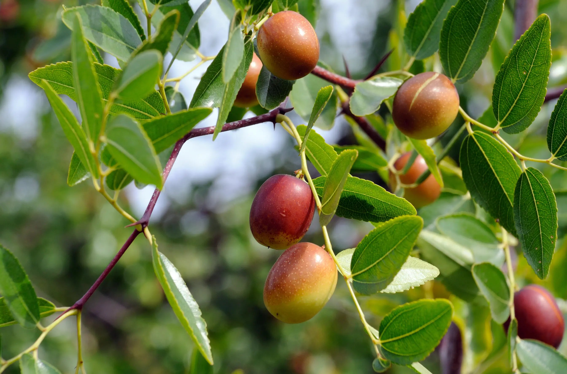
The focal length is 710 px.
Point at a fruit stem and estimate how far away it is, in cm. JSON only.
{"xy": [324, 228], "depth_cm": 24.2}
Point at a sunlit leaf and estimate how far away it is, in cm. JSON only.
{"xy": [182, 302], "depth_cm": 22.1}
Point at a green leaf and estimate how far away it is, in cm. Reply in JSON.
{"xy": [105, 83], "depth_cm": 24.7}
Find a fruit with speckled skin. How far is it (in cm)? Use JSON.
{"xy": [300, 283], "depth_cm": 23.7}
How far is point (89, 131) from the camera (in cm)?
21.3
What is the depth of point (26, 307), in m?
0.239
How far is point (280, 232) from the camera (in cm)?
24.6
